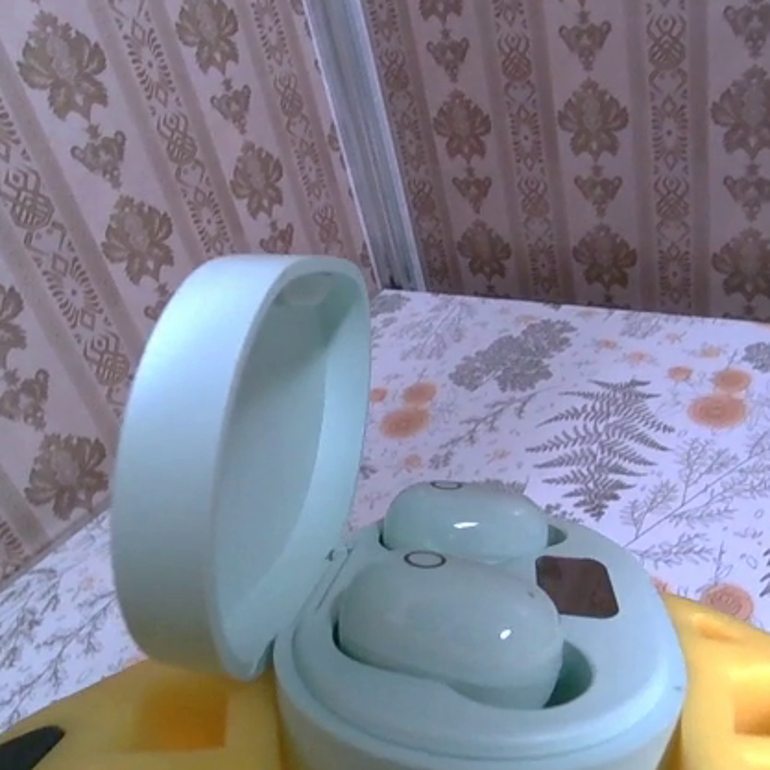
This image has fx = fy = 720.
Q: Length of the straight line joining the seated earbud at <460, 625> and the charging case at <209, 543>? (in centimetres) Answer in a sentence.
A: The seated earbud at <460, 625> and the charging case at <209, 543> are 2.3 centimetres apart.
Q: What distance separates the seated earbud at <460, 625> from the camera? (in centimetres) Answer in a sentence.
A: In camera coordinates, the seated earbud at <460, 625> has a depth of 6.2 centimetres.
